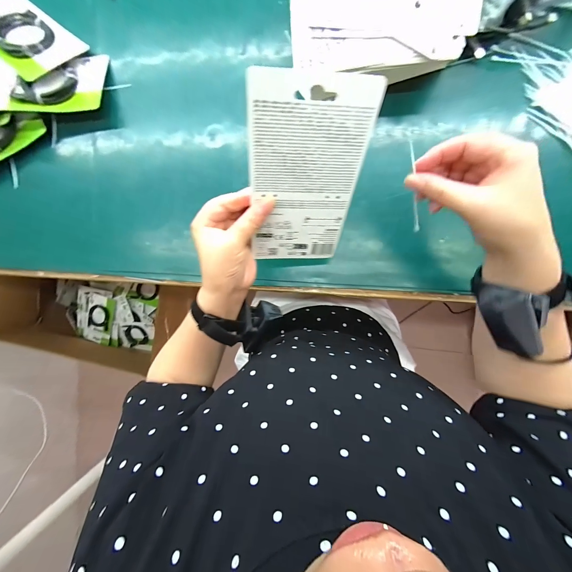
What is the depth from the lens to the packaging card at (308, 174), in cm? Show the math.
Opposite edges: (311, 69), (311, 259)
Actual size across the line of sight ≈ 18.2 cm
Size in pixels = 259 - 69 = 190 px
Focal length ≈ 250 px
Distance = focal length · actual size / size in pixels = 250 · 18.2 / 190 = 23.9 cm
